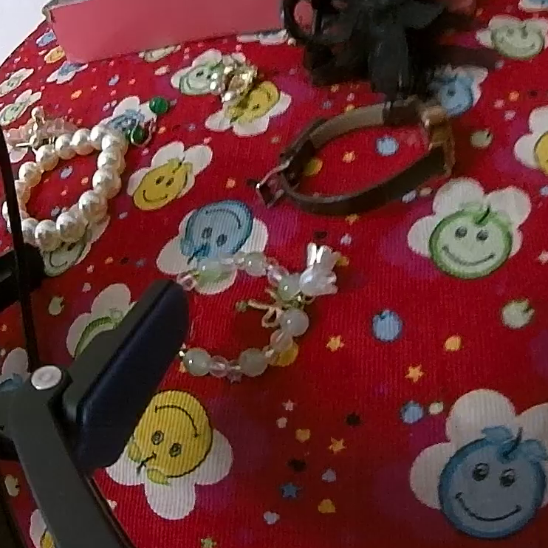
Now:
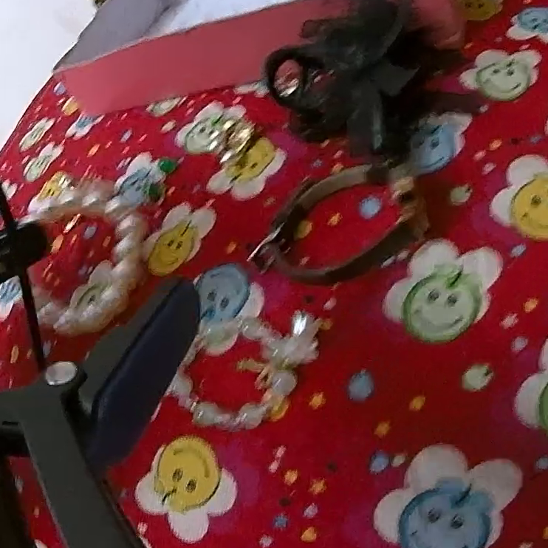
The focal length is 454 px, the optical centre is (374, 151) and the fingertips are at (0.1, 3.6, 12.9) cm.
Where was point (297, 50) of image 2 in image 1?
out of view
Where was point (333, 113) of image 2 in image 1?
[352, 50]
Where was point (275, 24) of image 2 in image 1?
out of view
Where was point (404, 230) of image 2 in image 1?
[431, 161]
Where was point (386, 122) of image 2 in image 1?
[410, 59]
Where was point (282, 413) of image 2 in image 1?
[292, 359]
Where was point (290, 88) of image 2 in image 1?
[306, 26]
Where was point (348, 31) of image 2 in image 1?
out of view
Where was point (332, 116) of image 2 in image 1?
[351, 53]
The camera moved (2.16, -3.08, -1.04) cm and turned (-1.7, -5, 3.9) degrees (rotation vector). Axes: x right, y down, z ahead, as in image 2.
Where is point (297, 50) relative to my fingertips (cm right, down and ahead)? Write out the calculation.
In image 1: out of view, so can't triangulate
Depth ≈ 20.6 cm
Right of the camera ≈ -3.6 cm
Down from the camera ≈ -4.7 cm
Offset = (right, down, depth) - fingertips = (-3.6, -4.7, 20.6) - (0.1, 3.6, 12.9) = (-3.7, -8.3, 7.7) cm
Between the fingers? no
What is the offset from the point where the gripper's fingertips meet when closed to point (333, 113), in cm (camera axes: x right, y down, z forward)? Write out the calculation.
In image 1: (352, 50)
Lens distortion: small
Corrected for the turn = (352, 50) rotated by (1.7, 5, -3.9) degrees = (384, 36)
Parallax in y = 36 - 113 = -77 px
Pixels from centre = 36 - 151 = -115 px
Depth = (focal length · move down - pixels from centre · move ahead) / parallax = (454 · (-3.08) - (-115) · (-1.04)) / (-77) = (-1398.32 - 119.6) / (-77) = -1517.92 / (-77) = 19.7 cm
Right of the camera = (x - centre x) · depth / focal length = (333 - 374) · 19.7 / 454 = -1.8 cm
Down from the camera = (y - centre y) · depth / focal length = (113 - 151) · 19.7 / 454 = -1.6 cm
Offset = (right, down, depth) - fingertips = (-1.8, -1.6, 19.7) - (0.1, 3.6, 12.9) = (-1.9, -5.2, 6.8) cm
Between the fingers? no
